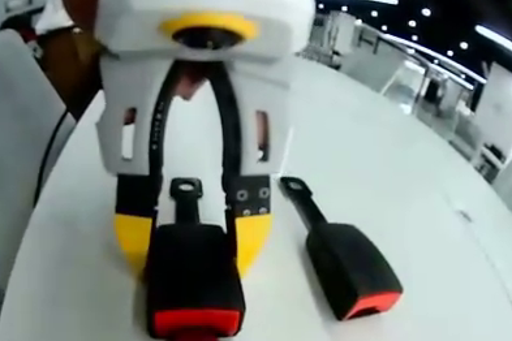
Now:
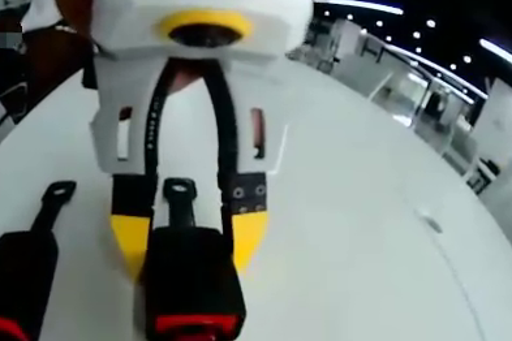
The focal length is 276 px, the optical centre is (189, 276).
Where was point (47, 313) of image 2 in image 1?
hidden
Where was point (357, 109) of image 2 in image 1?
[379, 108]
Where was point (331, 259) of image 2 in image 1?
[413, 247]
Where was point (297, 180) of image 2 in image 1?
[370, 181]
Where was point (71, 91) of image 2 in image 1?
hidden
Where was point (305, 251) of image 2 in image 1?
[397, 242]
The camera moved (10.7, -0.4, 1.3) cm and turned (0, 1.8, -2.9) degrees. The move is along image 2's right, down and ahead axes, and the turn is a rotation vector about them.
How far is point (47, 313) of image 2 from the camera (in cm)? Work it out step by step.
In image 1: hidden, so can't triangulate
Depth by eye ≈ 15.4 cm
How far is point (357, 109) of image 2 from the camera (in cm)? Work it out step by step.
In image 1: (379, 108)
Lens distortion: too large to triangulate
Depth by eye ≈ 61.9 cm
